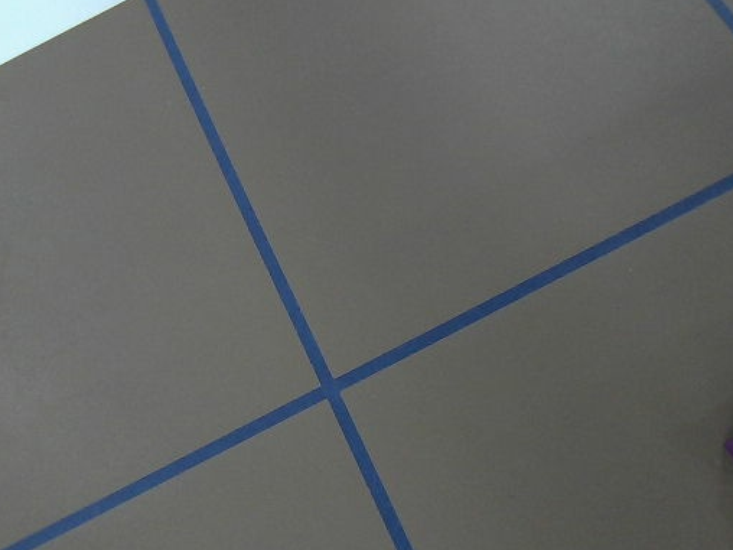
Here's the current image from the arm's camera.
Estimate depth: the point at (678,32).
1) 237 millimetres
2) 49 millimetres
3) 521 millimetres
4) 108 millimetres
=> 3
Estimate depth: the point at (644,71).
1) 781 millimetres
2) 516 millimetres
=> 2
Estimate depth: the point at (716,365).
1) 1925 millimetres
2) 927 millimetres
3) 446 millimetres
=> 3
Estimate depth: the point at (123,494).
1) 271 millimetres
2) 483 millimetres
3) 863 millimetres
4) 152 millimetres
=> 2
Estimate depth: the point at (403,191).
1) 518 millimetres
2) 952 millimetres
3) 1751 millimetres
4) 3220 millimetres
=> 1
